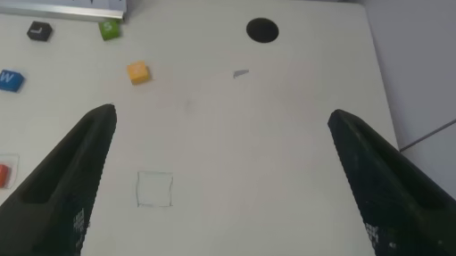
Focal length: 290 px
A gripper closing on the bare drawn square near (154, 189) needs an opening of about fifty millimetres.
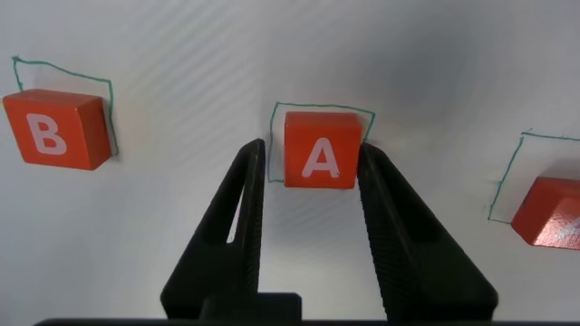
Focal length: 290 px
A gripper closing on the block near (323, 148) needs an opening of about twenty-eight millimetres.
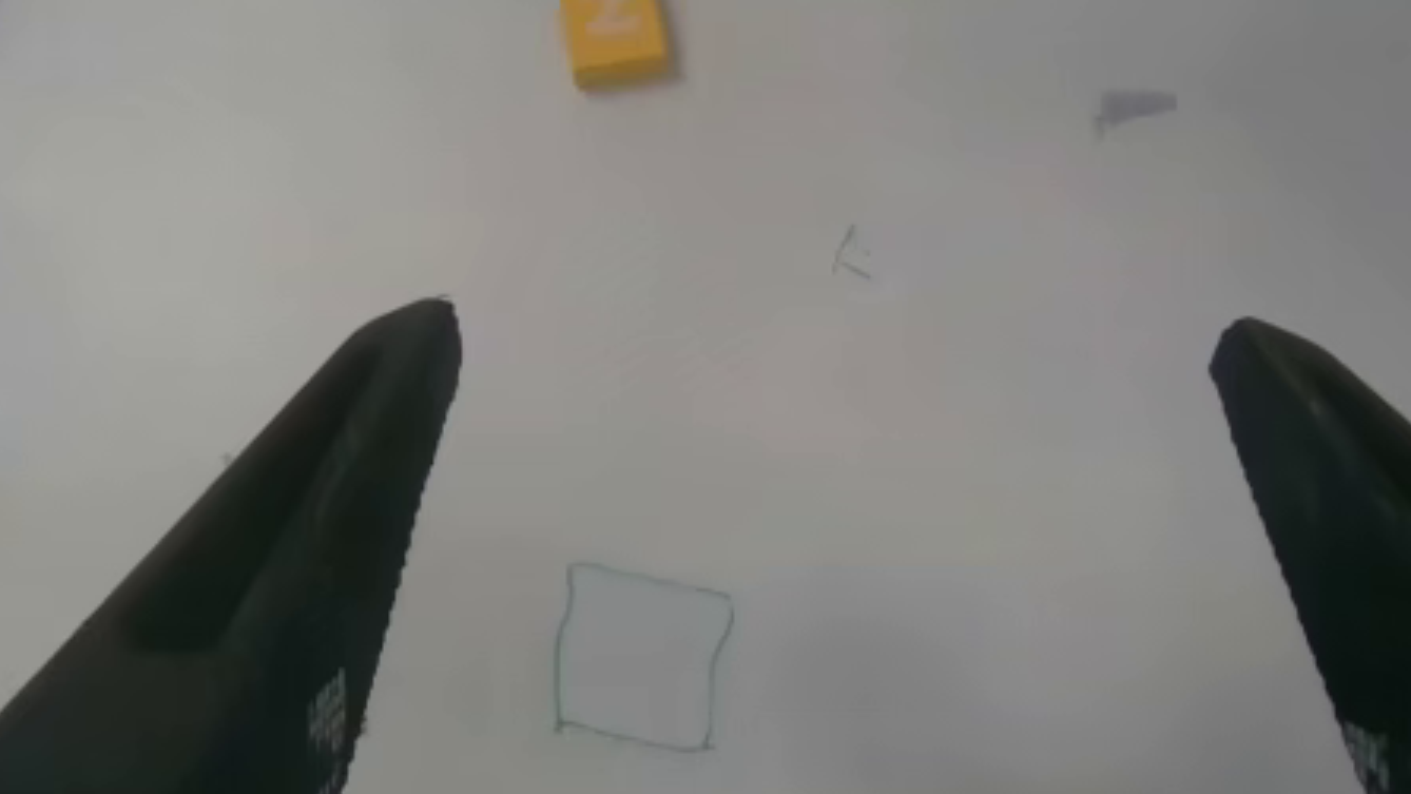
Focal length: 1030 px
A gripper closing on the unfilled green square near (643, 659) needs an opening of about forty-seven millimetres.
